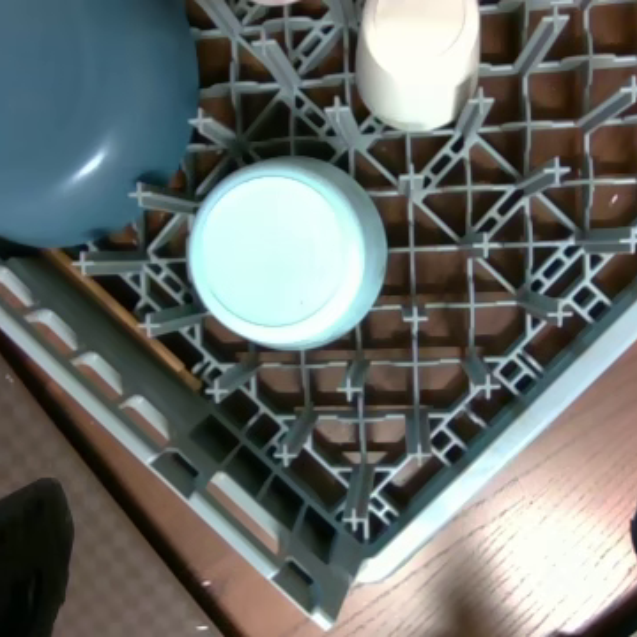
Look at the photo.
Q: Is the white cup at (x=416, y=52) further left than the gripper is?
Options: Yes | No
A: No
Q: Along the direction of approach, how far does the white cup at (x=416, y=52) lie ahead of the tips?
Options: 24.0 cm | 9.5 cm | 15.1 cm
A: 24.0 cm
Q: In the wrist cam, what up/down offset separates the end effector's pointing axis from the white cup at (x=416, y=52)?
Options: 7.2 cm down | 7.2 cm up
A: 7.2 cm up
